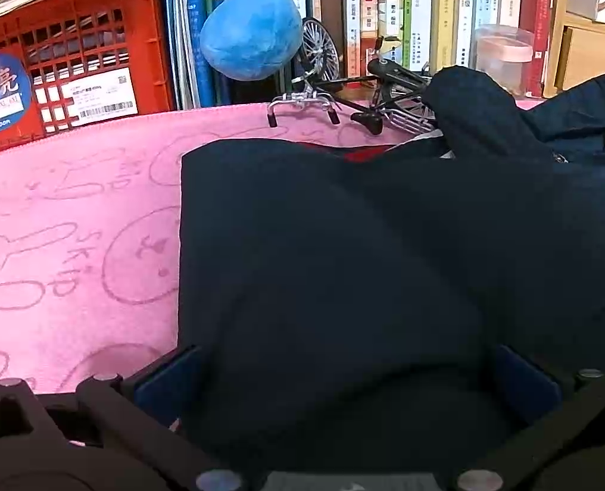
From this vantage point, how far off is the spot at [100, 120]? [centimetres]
I'd say 35.6 centimetres.

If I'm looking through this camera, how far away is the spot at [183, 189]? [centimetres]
Depth: 20.9 centimetres.

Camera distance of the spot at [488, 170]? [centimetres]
Roughly 19.3 centimetres.

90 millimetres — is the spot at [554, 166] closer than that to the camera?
No

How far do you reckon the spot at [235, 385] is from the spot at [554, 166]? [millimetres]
They're about 181 millimetres apart.

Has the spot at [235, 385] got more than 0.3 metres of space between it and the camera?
No

